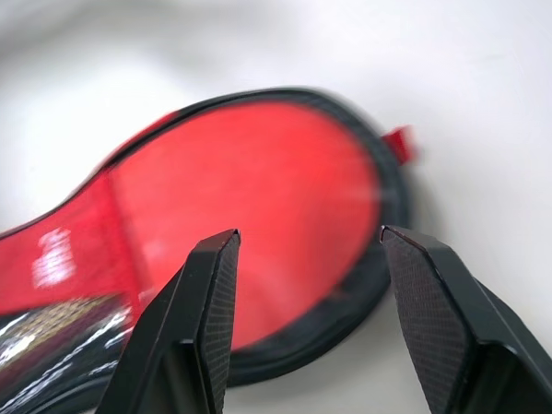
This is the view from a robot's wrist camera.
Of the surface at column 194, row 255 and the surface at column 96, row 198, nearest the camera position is the surface at column 194, row 255.
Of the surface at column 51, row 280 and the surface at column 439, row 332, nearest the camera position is the surface at column 439, row 332.
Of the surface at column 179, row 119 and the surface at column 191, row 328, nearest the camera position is the surface at column 191, row 328.
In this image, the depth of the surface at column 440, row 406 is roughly 7.0 cm.
